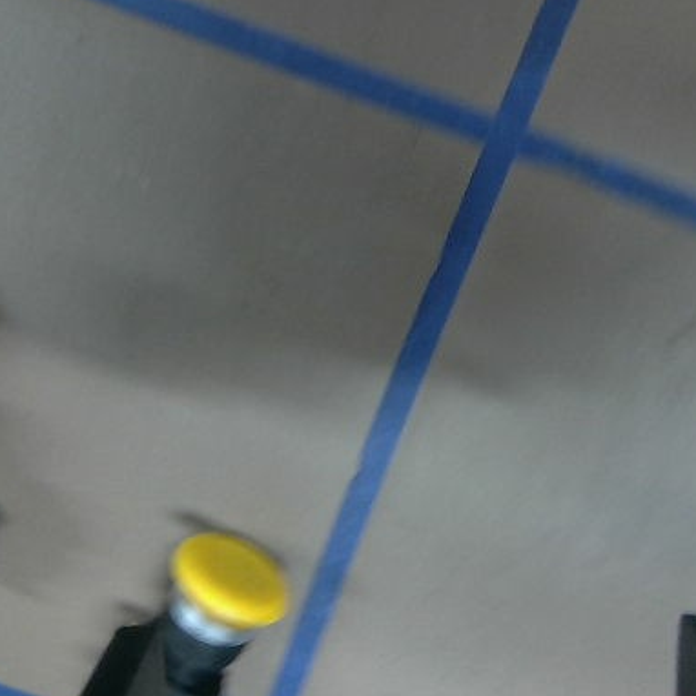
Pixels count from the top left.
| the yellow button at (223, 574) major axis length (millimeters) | 40 |
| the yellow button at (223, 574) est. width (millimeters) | 25 |
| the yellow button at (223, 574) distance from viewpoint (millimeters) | 267 |
